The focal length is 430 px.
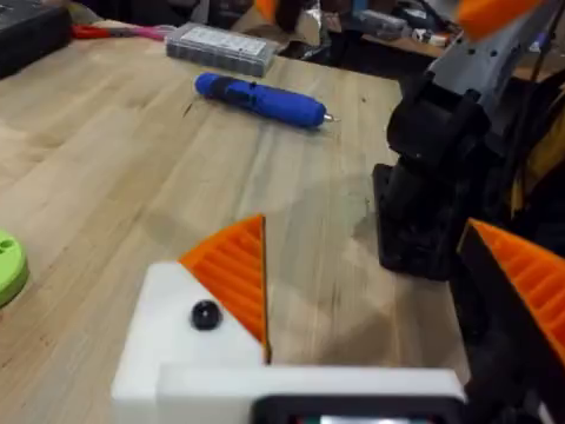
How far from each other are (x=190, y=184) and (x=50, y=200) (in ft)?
0.474

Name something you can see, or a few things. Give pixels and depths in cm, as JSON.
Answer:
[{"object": "screwdriver", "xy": [260, 100], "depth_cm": 63.8}, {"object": "grey parts box", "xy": [223, 47], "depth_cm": 78.3}]

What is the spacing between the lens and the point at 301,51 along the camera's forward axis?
1626 mm

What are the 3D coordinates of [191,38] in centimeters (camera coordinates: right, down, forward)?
(-17.1, -32.4, 79.8)

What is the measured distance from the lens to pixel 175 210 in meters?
0.444

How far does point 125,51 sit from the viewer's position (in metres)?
0.774

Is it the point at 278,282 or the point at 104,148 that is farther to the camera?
the point at 104,148

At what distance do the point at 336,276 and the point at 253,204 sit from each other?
12.7cm

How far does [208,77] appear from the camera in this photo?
658 mm

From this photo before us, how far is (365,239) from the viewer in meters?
0.465

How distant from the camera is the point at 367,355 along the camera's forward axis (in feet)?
1.135

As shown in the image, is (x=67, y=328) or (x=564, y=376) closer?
(x=564, y=376)

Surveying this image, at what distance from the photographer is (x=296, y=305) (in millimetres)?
373

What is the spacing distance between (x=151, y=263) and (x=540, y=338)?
30.6 cm

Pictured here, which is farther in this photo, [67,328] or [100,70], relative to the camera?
[100,70]

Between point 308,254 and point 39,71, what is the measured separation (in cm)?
52.8

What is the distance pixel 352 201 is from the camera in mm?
520

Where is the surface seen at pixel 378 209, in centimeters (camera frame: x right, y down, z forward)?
(11.1, -0.3, 50.6)
